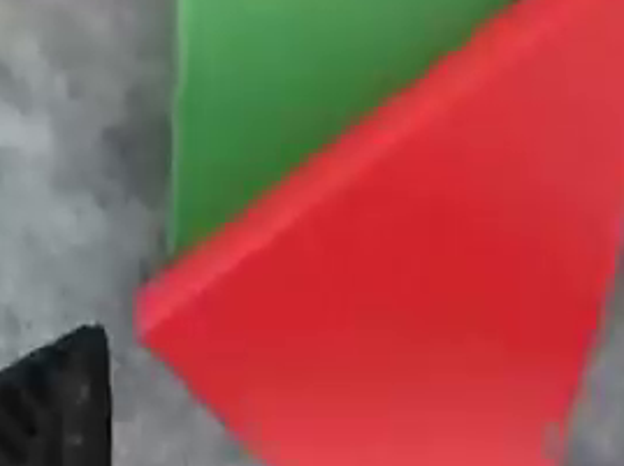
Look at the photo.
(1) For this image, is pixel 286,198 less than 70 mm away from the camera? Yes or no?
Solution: No.
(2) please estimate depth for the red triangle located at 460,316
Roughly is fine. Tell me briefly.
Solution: It's 112 mm away.
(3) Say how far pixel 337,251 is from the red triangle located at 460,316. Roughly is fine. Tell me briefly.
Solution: Estimated: 15 mm.
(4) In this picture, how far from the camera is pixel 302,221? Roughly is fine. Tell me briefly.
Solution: Looks like 106 mm.
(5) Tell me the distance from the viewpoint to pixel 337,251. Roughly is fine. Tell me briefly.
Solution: Roughly 107 mm from the viewpoint.
